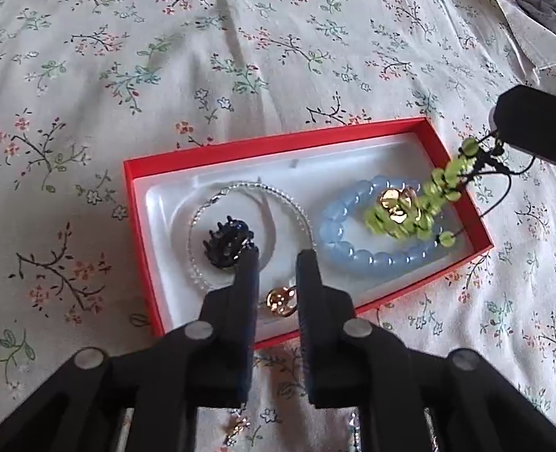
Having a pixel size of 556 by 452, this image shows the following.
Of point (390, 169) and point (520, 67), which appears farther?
point (520, 67)

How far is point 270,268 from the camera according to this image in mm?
168

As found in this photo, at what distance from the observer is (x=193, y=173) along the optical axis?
0.549ft

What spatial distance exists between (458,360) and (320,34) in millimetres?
323

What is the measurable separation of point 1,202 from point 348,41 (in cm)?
32.9

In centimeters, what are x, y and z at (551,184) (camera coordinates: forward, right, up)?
(30.7, 30.1, 3.2)

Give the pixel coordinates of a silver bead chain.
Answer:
(284,195)

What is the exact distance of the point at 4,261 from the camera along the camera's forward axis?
6.08 inches

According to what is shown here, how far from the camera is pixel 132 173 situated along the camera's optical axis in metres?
0.152

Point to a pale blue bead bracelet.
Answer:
(349, 236)

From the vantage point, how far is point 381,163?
19.9 centimetres

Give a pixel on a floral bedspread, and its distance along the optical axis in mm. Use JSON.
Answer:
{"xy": [58, 51], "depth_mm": 222}

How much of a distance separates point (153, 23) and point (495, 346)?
1.274 ft

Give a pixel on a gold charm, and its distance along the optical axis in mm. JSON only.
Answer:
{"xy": [394, 207], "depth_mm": 181}

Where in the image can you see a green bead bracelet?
(441, 184)

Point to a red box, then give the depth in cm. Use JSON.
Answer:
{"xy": [143, 206], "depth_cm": 15.5}

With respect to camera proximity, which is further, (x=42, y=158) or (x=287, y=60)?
(x=287, y=60)

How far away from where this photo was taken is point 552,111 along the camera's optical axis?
2.94 inches

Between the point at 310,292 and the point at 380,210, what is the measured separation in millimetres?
98

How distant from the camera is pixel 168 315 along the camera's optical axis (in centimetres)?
14.0

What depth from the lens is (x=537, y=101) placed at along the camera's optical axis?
7.8 centimetres

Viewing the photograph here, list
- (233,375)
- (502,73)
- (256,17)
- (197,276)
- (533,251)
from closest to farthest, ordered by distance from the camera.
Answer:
(233,375), (197,276), (533,251), (256,17), (502,73)

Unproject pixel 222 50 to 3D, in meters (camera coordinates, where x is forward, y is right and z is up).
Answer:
(0.254, -0.044, 0.137)
